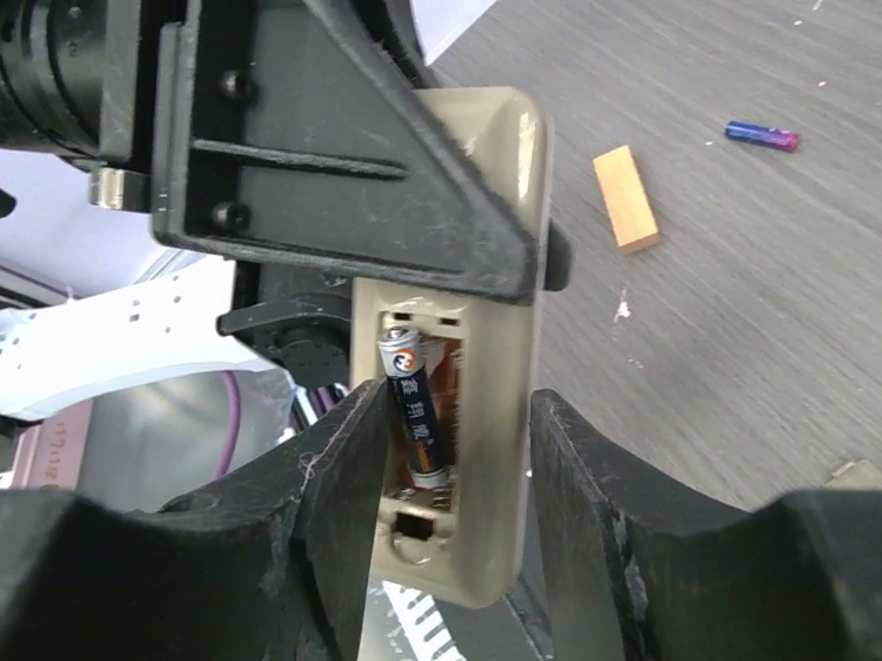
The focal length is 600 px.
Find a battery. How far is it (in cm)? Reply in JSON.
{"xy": [398, 343], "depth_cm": 14.5}
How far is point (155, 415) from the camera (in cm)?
54.8
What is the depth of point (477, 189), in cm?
12.5
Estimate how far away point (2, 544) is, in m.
0.032
